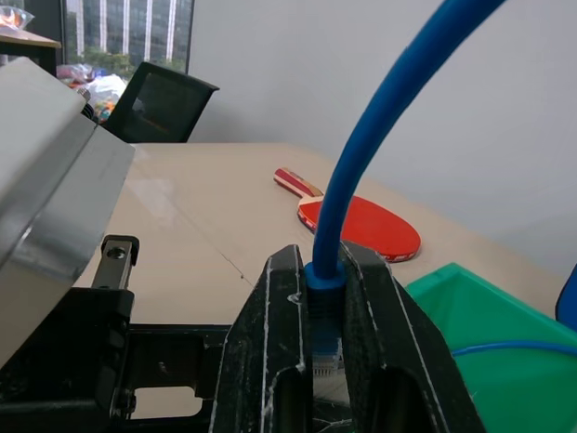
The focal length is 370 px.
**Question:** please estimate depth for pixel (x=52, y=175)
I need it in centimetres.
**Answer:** Roughly 7 cm from the viewpoint.

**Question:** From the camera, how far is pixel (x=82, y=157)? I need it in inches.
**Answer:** Around 3 in.

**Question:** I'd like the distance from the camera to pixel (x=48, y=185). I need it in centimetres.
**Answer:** It's about 7 cm away.

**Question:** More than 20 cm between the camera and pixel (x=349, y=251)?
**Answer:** no

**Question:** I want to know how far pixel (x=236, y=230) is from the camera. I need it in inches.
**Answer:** About 17 in.

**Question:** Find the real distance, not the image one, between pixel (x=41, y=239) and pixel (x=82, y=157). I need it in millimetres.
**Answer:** About 25 mm apart.

